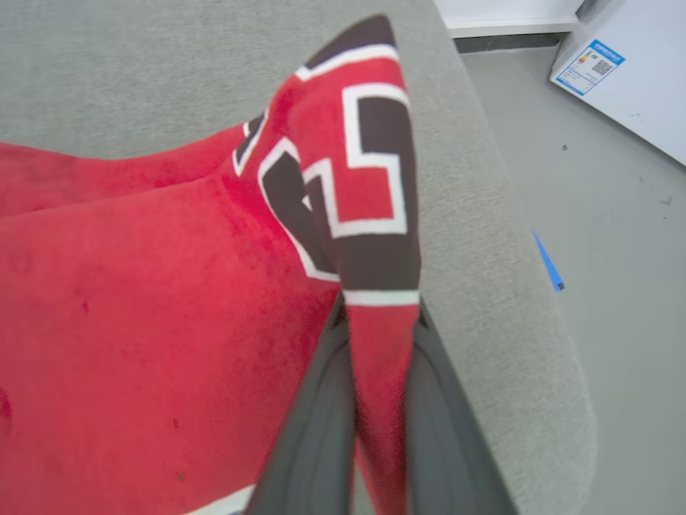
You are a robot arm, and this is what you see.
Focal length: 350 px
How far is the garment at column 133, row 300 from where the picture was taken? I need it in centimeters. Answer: 15.7
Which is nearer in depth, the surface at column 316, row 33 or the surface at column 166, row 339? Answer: surface at column 166, row 339
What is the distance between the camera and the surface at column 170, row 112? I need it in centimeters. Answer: 19.8
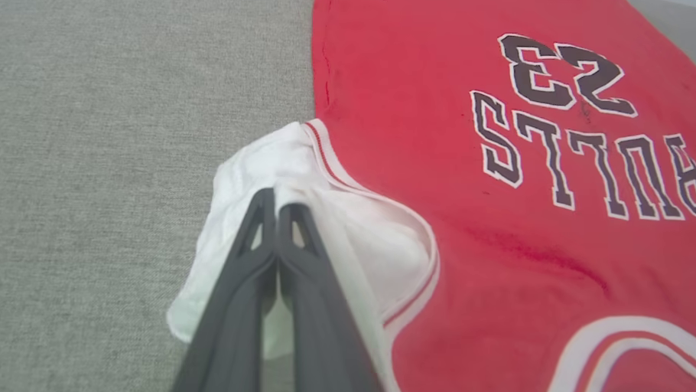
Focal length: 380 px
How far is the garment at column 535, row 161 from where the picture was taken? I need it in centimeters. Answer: 23.4
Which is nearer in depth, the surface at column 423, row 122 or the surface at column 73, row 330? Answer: surface at column 73, row 330
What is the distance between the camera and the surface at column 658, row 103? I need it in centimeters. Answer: 30.2
